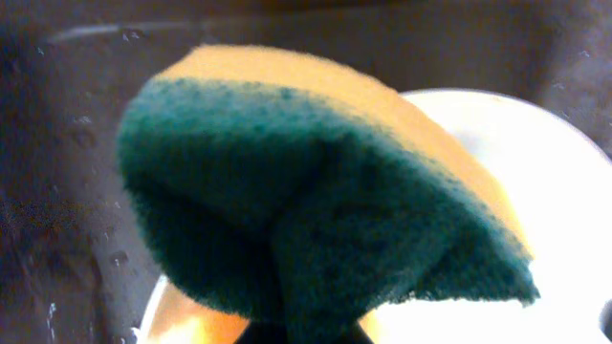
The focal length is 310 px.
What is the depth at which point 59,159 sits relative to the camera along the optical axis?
9.2 cm

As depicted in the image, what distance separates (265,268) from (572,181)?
0.388ft

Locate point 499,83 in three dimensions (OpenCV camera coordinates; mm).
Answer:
(73, -34, 116)

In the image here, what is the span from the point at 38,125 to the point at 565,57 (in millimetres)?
184

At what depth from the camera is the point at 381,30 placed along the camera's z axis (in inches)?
4.10

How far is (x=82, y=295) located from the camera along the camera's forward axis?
10.0cm

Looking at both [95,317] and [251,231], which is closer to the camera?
[251,231]

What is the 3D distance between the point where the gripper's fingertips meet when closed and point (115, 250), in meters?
0.062

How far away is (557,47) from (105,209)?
0.173 meters

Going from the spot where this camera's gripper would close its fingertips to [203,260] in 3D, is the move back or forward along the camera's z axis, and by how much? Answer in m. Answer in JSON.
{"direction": "back", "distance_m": 0.018}

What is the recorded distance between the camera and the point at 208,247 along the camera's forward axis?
0.077 m

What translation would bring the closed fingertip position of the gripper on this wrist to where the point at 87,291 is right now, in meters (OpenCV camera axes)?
(-0.071, 0.005, 0.005)

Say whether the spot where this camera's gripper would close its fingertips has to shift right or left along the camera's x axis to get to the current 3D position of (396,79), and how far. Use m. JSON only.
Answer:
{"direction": "right", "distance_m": 0.032}

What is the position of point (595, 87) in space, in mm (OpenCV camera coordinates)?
(117, -35, 125)

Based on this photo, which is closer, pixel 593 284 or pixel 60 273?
pixel 60 273

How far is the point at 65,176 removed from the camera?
93 mm

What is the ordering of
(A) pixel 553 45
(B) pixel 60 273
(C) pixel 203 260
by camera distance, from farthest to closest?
(A) pixel 553 45, (B) pixel 60 273, (C) pixel 203 260

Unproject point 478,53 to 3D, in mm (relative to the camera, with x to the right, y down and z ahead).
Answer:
(63, -44, 113)

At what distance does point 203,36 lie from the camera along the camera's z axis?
0.094 m

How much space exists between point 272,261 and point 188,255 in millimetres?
21

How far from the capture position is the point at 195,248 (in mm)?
76

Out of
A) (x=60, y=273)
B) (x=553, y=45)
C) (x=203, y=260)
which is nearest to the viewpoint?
(x=203, y=260)

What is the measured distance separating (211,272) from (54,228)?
0.058 meters

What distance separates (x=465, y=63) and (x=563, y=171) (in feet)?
0.180

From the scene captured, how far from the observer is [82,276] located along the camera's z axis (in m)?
0.099

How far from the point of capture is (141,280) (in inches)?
4.06

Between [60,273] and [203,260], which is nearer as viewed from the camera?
[203,260]
